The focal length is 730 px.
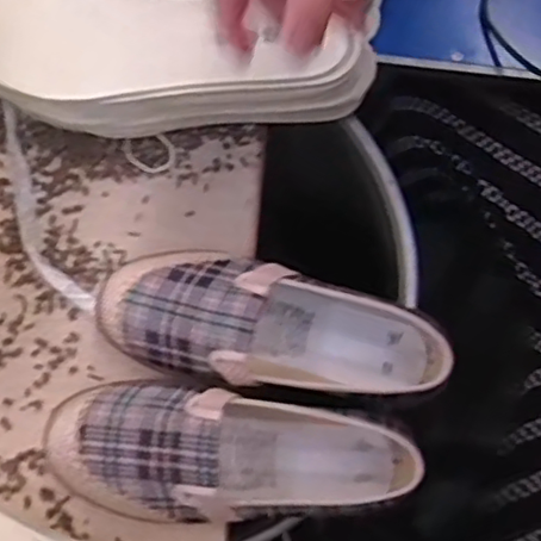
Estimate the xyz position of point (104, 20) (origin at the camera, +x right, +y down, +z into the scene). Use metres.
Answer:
(-0.112, -0.168, 0.486)

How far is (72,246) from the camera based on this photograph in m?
0.539

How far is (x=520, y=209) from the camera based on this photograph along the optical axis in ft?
2.055

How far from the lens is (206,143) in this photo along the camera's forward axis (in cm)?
54.8

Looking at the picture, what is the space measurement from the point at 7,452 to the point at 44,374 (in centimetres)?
5.7

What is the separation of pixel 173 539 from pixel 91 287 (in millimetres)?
183

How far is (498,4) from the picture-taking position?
22.04 inches

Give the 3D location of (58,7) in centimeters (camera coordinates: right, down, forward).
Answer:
(-14.4, -17.9, 49.2)

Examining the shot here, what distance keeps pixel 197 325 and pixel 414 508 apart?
725 millimetres

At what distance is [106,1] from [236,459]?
12.65 inches

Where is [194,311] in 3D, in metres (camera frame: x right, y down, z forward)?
(-0.048, 0.026, 0.468)

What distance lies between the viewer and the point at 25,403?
1.705 ft

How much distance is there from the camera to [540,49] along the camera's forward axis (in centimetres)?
58.1

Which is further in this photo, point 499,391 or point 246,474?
point 499,391

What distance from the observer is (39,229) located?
1.775ft

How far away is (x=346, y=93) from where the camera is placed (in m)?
0.503

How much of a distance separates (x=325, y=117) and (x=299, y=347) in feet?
0.554

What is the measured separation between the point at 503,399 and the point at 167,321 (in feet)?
1.811

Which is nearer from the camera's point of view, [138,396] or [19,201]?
[138,396]

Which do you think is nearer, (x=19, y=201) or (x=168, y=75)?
(x=168, y=75)

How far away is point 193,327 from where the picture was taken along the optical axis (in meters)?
0.466

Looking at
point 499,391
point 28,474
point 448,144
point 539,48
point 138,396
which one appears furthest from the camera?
point 499,391

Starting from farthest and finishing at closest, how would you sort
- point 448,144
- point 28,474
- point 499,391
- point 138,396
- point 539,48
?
point 499,391 > point 448,144 > point 539,48 > point 28,474 > point 138,396
